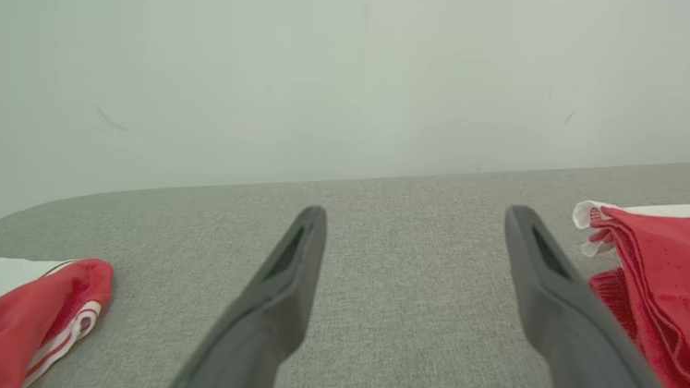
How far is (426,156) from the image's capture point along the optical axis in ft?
1.86

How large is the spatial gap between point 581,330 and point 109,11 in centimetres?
56.0

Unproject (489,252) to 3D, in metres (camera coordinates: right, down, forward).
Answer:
(0.092, 0.038, 0.284)

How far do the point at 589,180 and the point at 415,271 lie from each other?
0.686ft

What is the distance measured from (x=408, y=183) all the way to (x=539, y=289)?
31.9 centimetres

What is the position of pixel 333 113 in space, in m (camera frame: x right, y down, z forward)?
(-0.013, -0.097, 0.542)

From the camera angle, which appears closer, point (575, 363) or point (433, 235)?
point (575, 363)

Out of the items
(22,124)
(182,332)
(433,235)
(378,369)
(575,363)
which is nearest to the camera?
(575,363)

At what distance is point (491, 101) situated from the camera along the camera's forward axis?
0.53 m

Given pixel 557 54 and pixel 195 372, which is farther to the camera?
pixel 557 54

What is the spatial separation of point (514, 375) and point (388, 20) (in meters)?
0.40

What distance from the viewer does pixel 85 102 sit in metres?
0.55

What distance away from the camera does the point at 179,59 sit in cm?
52.0

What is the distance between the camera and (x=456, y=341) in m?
0.22

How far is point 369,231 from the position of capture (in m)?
0.32

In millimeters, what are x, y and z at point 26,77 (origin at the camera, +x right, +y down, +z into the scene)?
(-352, -131, 534)

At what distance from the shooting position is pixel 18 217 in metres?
0.43

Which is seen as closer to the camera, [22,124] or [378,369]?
[378,369]

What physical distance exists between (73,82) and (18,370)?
407mm

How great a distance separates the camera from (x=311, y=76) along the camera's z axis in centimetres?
52.3

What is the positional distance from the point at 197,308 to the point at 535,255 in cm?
22.6

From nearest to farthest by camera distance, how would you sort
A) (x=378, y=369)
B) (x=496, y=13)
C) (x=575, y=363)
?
(x=575, y=363) < (x=378, y=369) < (x=496, y=13)

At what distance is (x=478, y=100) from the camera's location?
531mm
